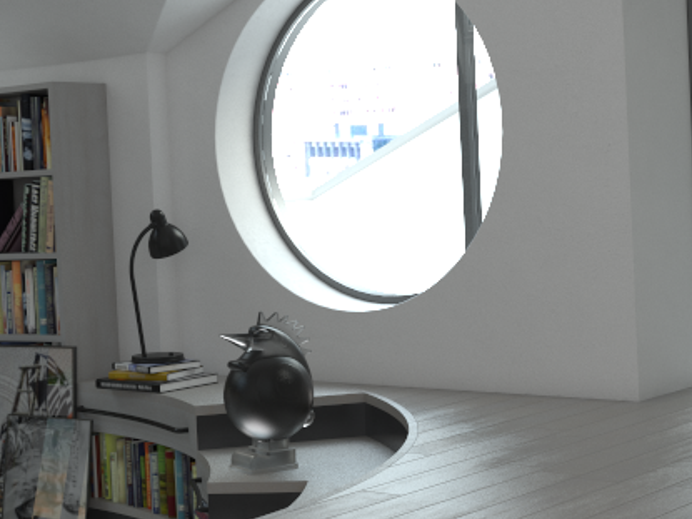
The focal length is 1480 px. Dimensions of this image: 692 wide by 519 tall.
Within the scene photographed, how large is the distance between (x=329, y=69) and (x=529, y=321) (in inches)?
1235

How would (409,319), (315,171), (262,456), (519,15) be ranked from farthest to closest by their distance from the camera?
(315,171), (409,319), (519,15), (262,456)

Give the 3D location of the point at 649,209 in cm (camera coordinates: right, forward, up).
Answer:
(109, 555, 18)

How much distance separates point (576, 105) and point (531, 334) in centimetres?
87

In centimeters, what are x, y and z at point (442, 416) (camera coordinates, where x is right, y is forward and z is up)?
(33, 526, -55)

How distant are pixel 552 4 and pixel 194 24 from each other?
5.71 ft

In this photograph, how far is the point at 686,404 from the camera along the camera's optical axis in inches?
211

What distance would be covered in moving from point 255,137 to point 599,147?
1864 mm

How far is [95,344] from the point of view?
6.75 meters

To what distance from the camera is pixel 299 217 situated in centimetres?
2662

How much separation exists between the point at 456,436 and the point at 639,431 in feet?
1.87

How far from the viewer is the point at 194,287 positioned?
22.1ft

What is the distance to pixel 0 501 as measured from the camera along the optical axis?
22.0ft

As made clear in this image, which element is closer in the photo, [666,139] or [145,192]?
[666,139]

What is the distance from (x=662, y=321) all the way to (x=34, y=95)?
2967 millimetres

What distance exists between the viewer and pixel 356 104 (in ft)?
120

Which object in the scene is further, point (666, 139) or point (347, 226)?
point (347, 226)

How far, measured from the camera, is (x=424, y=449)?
4.61m

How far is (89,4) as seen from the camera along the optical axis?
6400mm

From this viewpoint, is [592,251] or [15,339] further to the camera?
[15,339]

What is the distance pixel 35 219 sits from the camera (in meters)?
6.67

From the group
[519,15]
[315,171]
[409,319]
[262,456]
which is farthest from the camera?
[315,171]

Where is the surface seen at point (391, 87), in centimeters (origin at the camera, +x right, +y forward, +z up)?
(108, 3674, 423)
